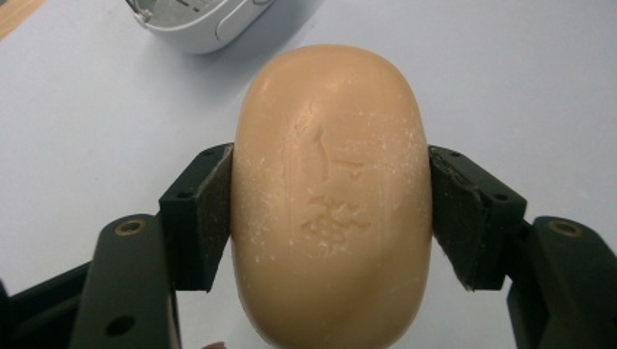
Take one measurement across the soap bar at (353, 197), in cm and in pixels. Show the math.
True size ≈ 5.3 cm
Edges: (232, 197), (430, 197)
Size in pixels = 430 - 232 = 198 px
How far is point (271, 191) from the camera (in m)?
0.078
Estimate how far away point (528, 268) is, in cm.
6.7
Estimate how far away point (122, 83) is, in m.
0.239
